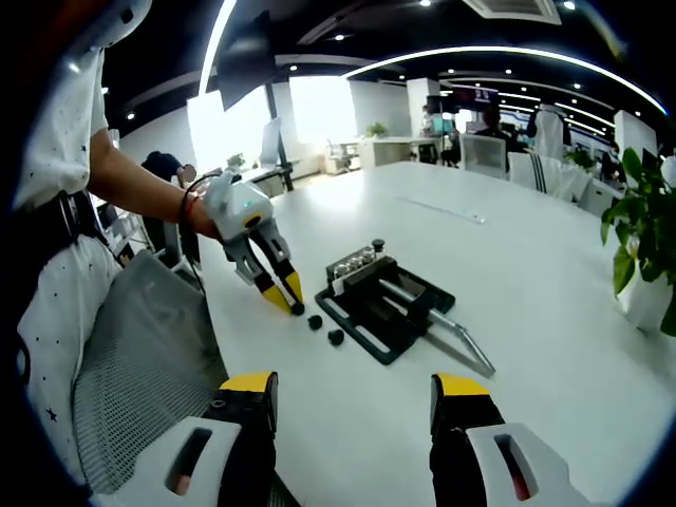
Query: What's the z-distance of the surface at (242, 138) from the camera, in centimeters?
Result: 348.6cm
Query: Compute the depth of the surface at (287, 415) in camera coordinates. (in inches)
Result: 7.4in
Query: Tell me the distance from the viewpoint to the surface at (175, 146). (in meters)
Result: 2.833m
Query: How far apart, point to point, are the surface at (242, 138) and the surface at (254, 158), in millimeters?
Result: 503mm
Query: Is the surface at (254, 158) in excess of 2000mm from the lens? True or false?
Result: true
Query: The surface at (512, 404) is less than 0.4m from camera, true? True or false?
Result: true
